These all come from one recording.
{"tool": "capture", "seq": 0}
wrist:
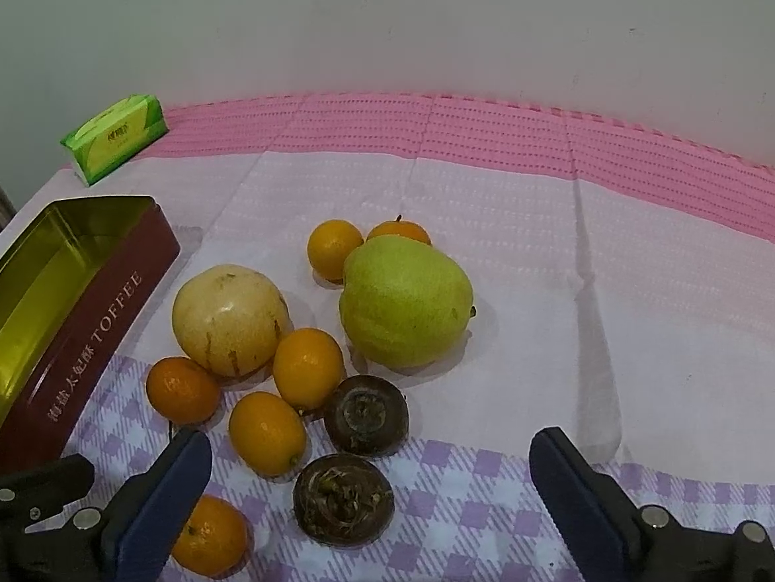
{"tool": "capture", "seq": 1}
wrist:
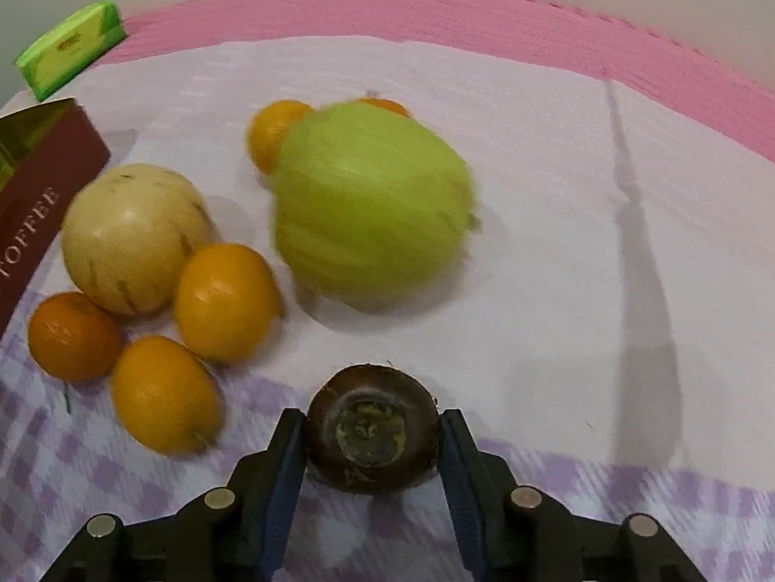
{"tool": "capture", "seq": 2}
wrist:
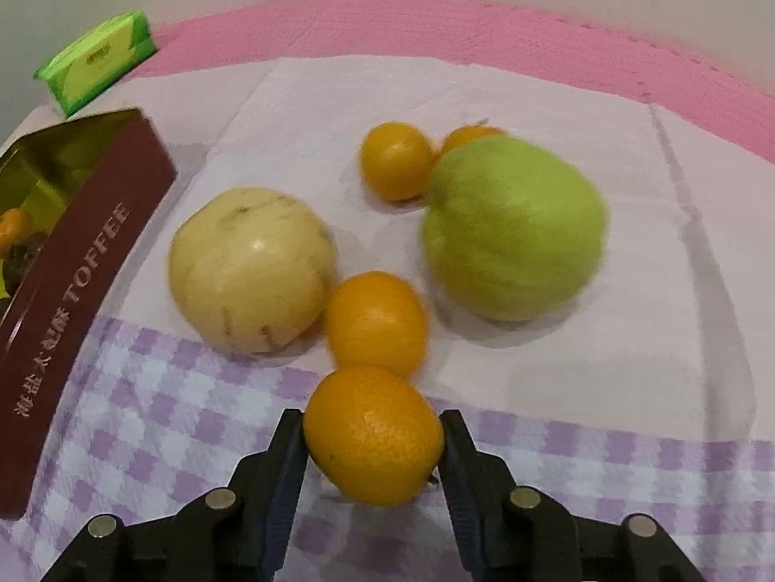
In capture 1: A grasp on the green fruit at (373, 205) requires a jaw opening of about 5.9 centimeters.
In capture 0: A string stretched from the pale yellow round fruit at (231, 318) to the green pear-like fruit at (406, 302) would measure 8.5 centimeters.
